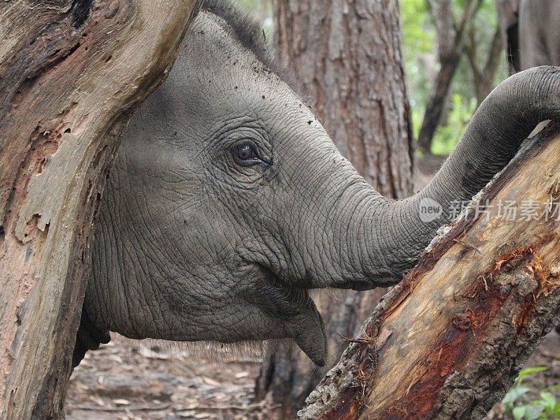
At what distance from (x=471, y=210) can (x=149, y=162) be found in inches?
50.8

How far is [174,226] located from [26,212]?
0.79 meters

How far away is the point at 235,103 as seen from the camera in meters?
3.28

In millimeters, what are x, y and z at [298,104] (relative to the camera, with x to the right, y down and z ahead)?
(75, -437, 3379)

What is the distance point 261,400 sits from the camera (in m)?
5.44

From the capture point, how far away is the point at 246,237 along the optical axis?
3230 millimetres

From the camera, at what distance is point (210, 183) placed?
323cm

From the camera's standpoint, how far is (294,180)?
127 inches

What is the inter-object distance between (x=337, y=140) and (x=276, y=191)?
213cm

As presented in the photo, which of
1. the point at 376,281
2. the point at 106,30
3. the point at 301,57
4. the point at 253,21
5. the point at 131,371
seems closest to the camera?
the point at 106,30

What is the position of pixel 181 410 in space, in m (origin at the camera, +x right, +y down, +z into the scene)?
(-0.68, 1.39, 5.65)

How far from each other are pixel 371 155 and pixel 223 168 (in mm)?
2244

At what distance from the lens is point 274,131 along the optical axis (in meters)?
3.27

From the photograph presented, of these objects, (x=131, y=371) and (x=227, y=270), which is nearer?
(x=227, y=270)

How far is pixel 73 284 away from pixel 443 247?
1198 mm

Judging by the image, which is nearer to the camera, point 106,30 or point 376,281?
point 106,30

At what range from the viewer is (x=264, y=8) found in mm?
16484

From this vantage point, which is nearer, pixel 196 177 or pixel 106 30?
pixel 106 30

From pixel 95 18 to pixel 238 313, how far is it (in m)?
1.39

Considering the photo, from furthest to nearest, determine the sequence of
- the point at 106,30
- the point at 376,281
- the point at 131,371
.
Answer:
the point at 131,371 > the point at 376,281 > the point at 106,30

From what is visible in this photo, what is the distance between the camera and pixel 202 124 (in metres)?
3.26

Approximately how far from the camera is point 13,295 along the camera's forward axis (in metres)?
2.48

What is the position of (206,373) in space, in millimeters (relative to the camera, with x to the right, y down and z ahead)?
(-580, 1297, 6460)
